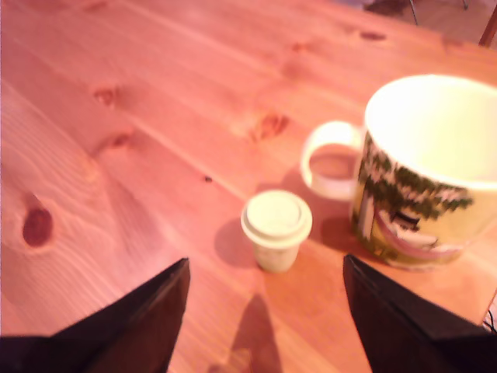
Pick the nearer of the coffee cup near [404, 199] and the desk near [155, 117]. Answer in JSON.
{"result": "coffee cup"}
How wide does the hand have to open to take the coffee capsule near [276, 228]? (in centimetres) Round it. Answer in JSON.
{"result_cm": 4}
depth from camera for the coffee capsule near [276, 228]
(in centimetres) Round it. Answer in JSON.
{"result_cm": 17}
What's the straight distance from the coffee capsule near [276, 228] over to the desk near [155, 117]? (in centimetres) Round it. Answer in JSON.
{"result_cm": 18}
